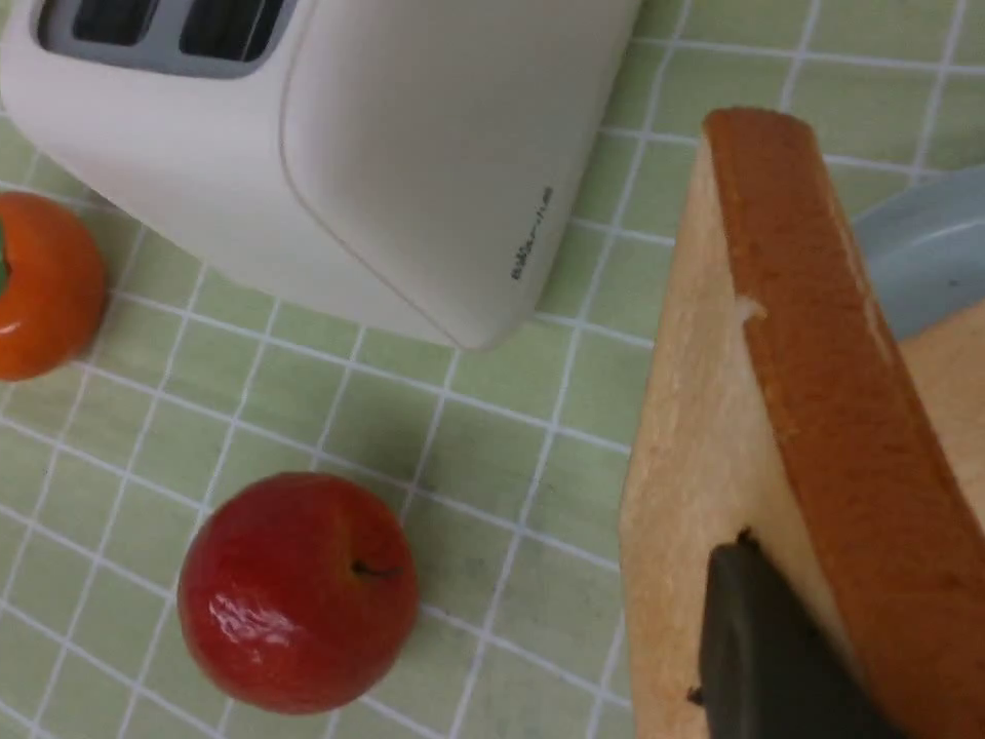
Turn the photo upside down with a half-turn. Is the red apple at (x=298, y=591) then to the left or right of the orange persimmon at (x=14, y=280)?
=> Left.
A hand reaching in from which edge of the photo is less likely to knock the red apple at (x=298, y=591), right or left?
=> Right.
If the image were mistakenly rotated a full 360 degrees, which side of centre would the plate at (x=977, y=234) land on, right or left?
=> Right.
